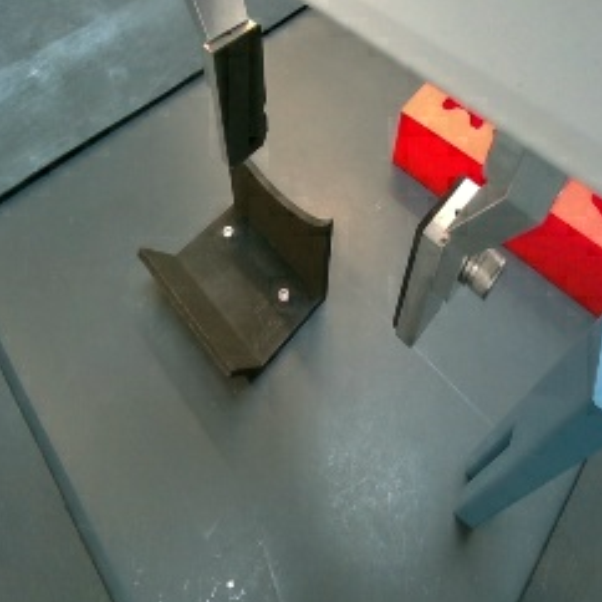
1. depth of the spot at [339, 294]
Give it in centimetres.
34.6 centimetres
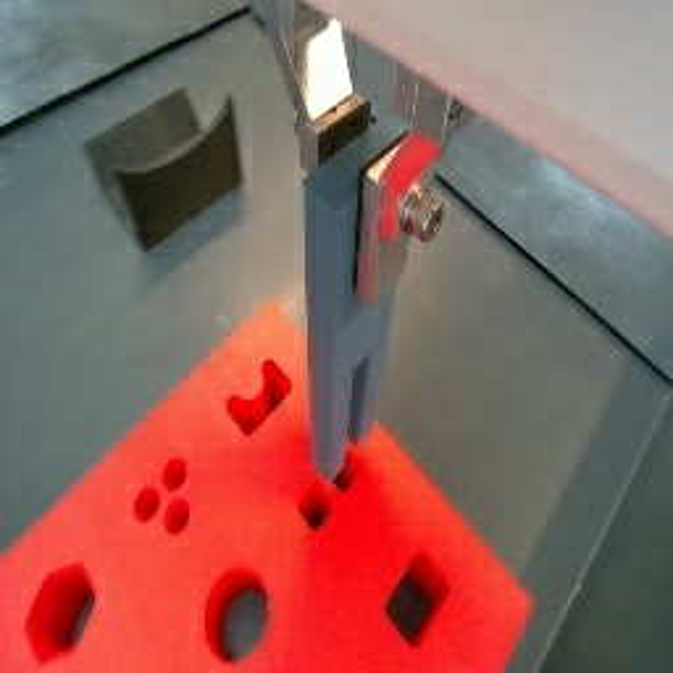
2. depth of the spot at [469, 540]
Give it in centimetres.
24.5 centimetres
